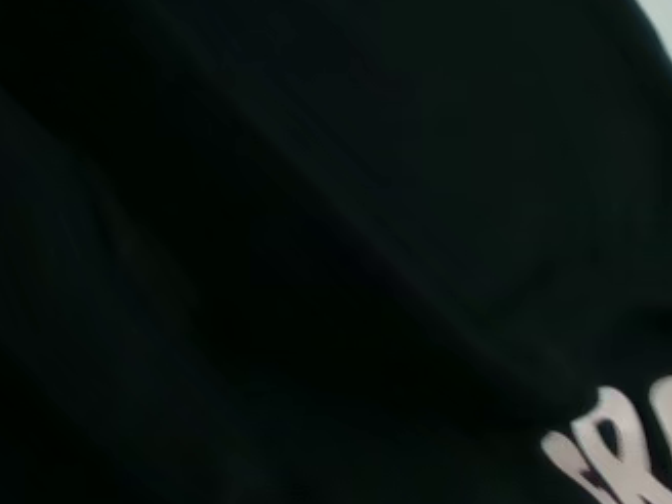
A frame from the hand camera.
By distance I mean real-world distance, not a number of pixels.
line length pixel [484, 193] to pixel [482, 263]:
31mm
depth reading for pixel [380, 39]:
428mm
distance from camera to pixel [398, 156]:
402mm
